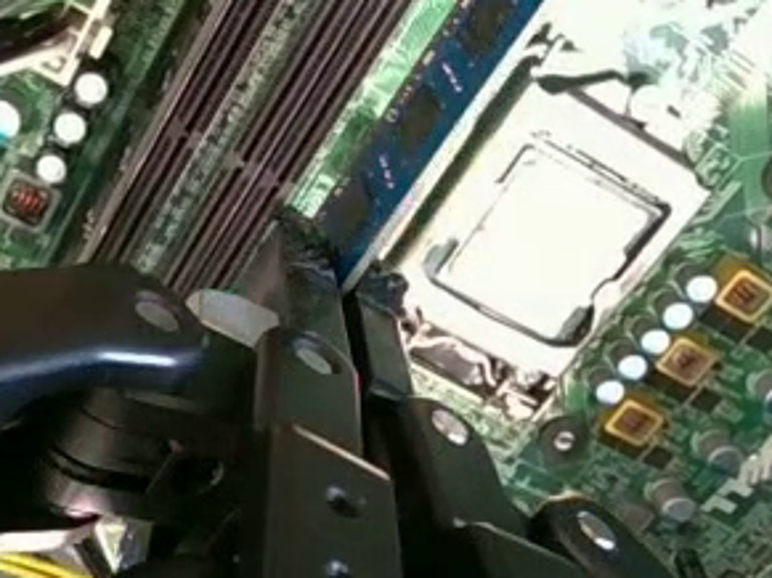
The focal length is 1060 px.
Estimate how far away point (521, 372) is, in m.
0.231
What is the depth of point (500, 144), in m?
0.204
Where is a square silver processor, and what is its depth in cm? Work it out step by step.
Location: (569, 202)
Opposite edges: (460, 341), (632, 126)
Size in the image = √((632 − 460)² + (341 − 126)²) = 275 px
True size ≈ 5.5 cm
Distance from the camera = focal length × true size / size in the image = 1060 × 5.5 / 275 = 21.2 cm
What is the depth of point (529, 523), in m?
0.118
